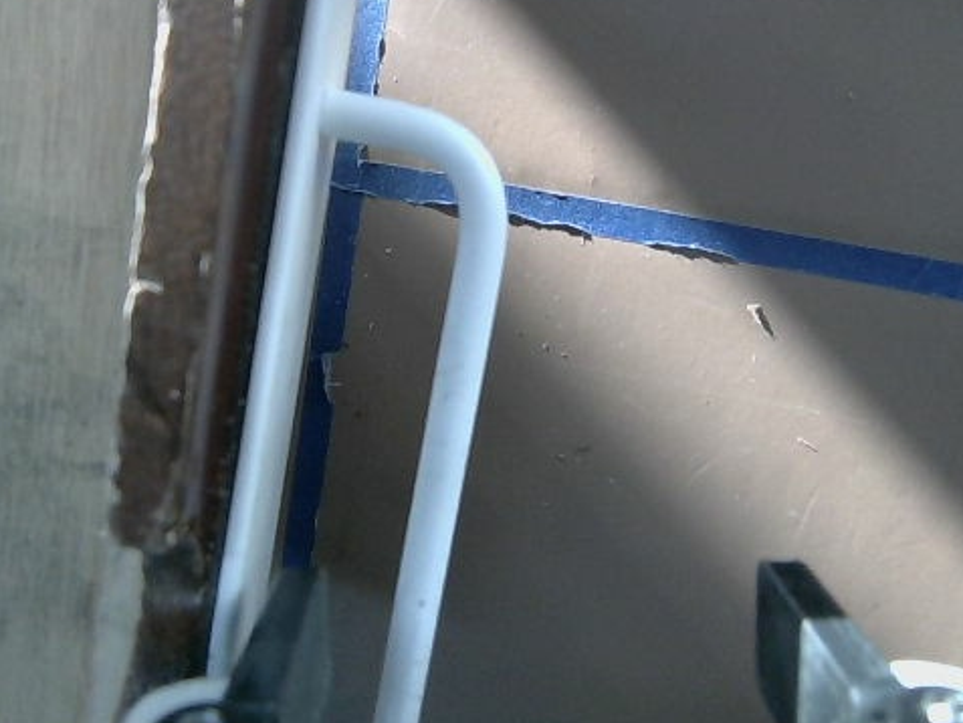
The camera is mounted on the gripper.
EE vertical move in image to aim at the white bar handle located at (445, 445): up
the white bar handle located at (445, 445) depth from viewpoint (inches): 6
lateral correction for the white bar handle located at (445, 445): left
